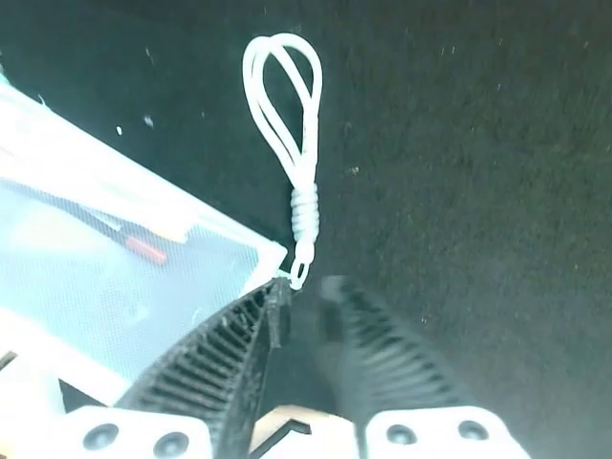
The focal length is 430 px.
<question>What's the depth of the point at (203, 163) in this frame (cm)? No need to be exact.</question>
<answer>28 cm</answer>
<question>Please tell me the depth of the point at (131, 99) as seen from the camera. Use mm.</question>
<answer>286 mm</answer>
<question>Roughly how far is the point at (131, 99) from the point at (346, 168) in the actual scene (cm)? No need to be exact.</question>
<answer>15 cm</answer>
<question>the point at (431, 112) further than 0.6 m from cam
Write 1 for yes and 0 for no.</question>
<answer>0</answer>
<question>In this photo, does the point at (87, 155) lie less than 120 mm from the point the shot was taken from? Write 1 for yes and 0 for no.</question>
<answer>0</answer>
